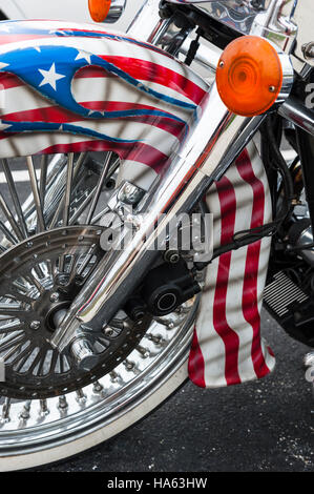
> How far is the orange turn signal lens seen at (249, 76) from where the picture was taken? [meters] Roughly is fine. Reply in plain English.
It's about 1.3 m away.
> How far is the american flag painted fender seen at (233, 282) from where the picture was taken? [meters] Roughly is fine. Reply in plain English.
It's about 1.6 m away.
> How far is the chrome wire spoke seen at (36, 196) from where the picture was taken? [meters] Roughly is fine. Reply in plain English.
It's about 1.5 m away.
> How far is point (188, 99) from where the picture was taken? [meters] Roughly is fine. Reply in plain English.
It's about 1.5 m away.
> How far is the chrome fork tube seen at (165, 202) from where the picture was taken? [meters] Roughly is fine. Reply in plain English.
It's about 1.4 m away.
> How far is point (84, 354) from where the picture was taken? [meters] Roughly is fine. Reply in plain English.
It's about 1.5 m away.
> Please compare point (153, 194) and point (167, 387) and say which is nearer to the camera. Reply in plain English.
Point (153, 194) is closest.
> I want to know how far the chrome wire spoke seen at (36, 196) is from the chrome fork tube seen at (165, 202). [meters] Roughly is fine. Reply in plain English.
That's roughly 0.2 m.
